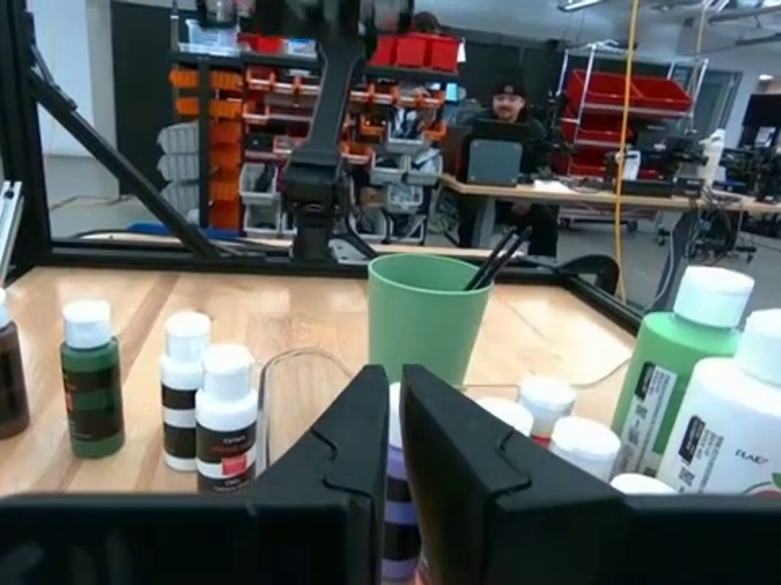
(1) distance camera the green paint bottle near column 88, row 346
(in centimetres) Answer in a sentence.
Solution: The distance from the camera to the green paint bottle near column 88, row 346 comes out to 31.9cm.
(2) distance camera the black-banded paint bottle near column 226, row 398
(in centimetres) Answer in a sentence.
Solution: The distance from the camera to the black-banded paint bottle near column 226, row 398 comes out to 27.8cm.
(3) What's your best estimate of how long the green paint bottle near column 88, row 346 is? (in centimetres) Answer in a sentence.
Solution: End to end, the green paint bottle near column 88, row 346 spans about 10.3cm.
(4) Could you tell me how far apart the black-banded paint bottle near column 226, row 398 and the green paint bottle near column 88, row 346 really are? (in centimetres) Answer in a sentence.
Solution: The real-world distance between the black-banded paint bottle near column 226, row 398 and the green paint bottle near column 88, row 346 is approximately 10.4cm.
